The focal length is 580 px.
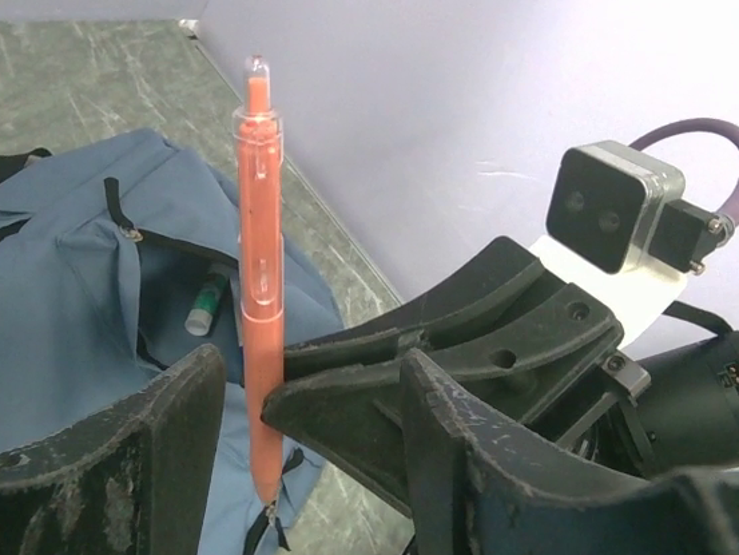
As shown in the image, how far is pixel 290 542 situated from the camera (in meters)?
0.502

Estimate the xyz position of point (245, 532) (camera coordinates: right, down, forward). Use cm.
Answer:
(-9.0, 18.4, 40.7)

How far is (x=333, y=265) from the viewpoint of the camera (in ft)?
2.441

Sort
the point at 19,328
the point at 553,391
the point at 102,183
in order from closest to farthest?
the point at 553,391
the point at 19,328
the point at 102,183

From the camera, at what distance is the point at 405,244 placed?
0.822 m

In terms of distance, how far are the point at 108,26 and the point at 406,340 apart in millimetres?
699

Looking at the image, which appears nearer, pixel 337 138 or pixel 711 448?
pixel 711 448

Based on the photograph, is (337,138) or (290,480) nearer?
(290,480)

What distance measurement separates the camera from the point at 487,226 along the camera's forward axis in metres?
0.755

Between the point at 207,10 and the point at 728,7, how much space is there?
0.652 m

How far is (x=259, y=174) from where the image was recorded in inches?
4.93

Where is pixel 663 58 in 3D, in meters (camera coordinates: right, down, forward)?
(0.294, -0.220, 0.599)

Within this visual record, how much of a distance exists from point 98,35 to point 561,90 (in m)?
0.551

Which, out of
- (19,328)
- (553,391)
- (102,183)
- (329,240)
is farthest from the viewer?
(329,240)

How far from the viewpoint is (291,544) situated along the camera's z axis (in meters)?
0.503

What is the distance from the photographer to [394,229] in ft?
2.696

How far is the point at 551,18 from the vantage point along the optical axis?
2.078 ft

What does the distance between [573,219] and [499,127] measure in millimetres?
497

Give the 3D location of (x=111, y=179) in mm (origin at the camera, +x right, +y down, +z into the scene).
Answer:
(-186, -70, 406)

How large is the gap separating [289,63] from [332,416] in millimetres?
727

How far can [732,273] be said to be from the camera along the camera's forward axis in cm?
64.0

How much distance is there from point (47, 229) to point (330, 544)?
1.206 feet
